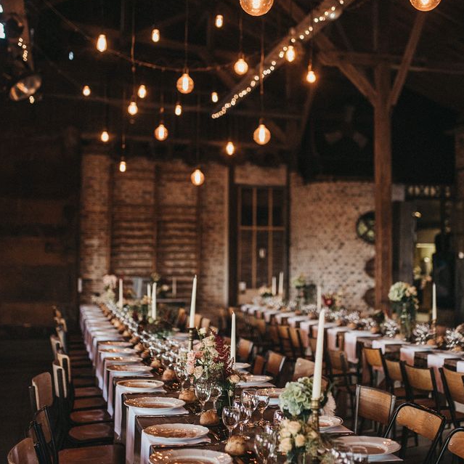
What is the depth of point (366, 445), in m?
3.139
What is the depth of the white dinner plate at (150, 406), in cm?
405.9
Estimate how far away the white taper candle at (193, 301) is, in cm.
448.2
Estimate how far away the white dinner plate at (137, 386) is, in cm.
467.6
